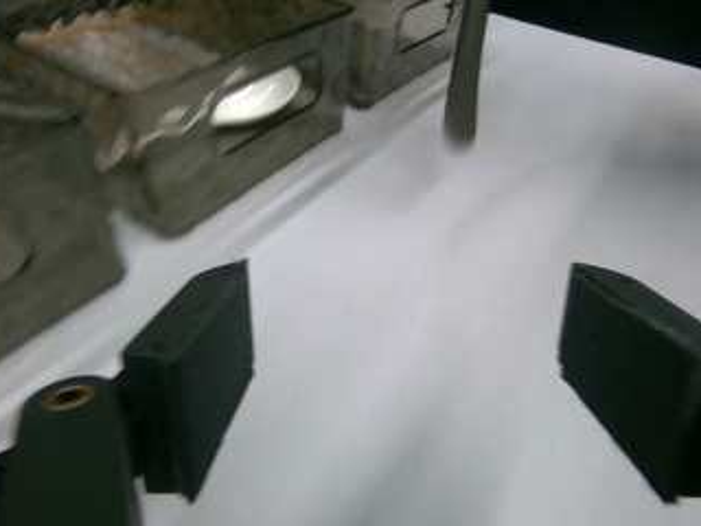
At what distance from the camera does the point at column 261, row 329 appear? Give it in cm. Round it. Approximately 20 centimetres.
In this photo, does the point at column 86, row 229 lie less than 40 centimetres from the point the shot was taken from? Yes.
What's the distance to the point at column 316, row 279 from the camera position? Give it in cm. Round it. Approximately 23 centimetres.
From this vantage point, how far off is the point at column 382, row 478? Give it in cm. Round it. Approximately 16 centimetres.
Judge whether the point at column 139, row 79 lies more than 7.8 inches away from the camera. Yes.
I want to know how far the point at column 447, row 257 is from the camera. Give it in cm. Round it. Approximately 24 centimetres.
